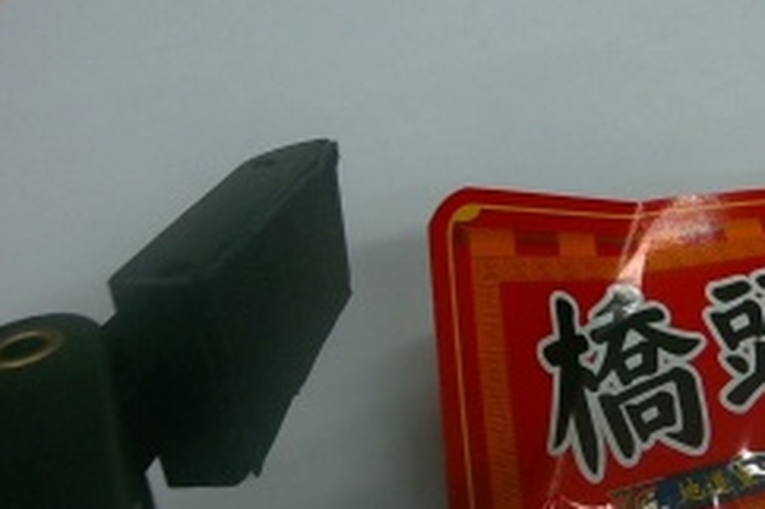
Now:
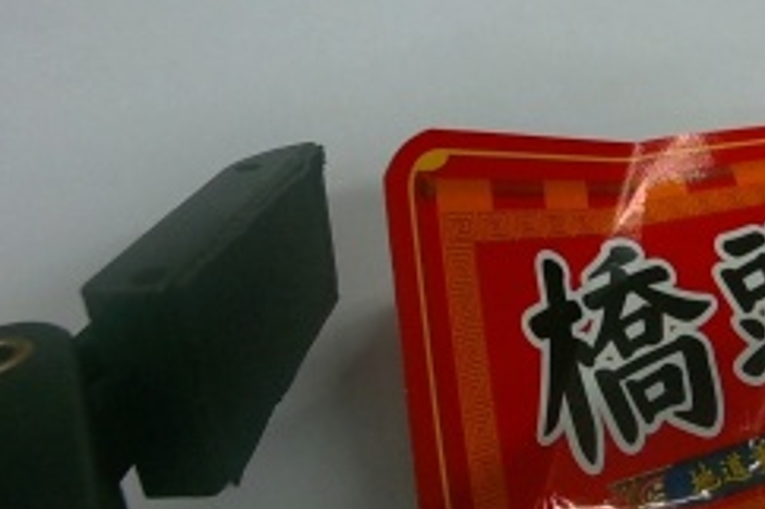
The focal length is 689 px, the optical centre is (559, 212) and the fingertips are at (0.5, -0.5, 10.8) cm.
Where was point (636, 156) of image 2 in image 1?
[639, 213]
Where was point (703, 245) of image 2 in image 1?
[695, 290]
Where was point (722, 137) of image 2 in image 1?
[715, 198]
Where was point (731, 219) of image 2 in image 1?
[721, 269]
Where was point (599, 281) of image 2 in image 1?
[604, 319]
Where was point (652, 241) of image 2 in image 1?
[651, 286]
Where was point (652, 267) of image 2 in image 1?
[650, 308]
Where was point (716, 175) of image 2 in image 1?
[708, 231]
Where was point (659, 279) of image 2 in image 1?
[655, 319]
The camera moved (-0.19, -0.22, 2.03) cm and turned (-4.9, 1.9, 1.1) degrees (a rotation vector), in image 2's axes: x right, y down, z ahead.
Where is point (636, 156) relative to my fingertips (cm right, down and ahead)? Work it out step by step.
In image 1: (639, 213)
Lens distortion: small
Without the rotation = (639, 213) rotated by (4.9, -1.9, -1.1) degrees = (616, 153)
Parallax in x = 616 - 636 = -20 px
Pixels from centre = 616 - 559 = 57 px
Depth = (focal length × move right - pixels from centre × move ahead) / parallax = (689 × (-0.19) - 57 × 2.03) / (-20) = (-130.91 - 115.71) / (-20) = -246.62 / (-20) = 12.3 cm
Right of the camera = (x - centre x) × depth / focal length = (636 - 559) × 12.3 / 689 = 1.4 cm
Down from the camera = (y - centre y) × depth / focal length = (156 - 212) × 12.3 / 689 = -1.0 cm
From the fingertips = (right, down, depth) - fingertips = (1.4, -1.0, 12.3) - (0.5, -0.5, 10.8) = (0.9, -0.5, 1.5) cm
Would closing now pinch that exact spot? no
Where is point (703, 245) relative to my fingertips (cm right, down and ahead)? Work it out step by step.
In image 1: (695, 290)
Lens distortion: small
Without the rotation = (695, 290) rotated by (4.9, -1.9, -1.1) degrees = (672, 228)
Parallax in x = 672 - 703 = -31 px
Pixels from centre = 672 - 559 = 113 px
Depth = (focal length × move right - pixels from centre × move ahead) / parallax = (689 × (-0.19) - 113 × 2.03) / (-31) = (-130.91 - 229.39) / (-31) = -360.3 / (-31) = 11.6 cm
Right of the camera = (x - centre x) × depth / focal length = (703 - 559) × 11.6 / 689 = 2.4 cm
Down from the camera = (y - centre y) × depth / focal length = (245 - 212) × 11.6 / 689 = 0.6 cm
From the fingertips = (right, down, depth) - fingertips = (2.4, 0.6, 11.6) - (0.5, -0.5, 10.8) = (1.9, 1.1, 0.8) cm
Would closing now pinch that exact spot? maybe
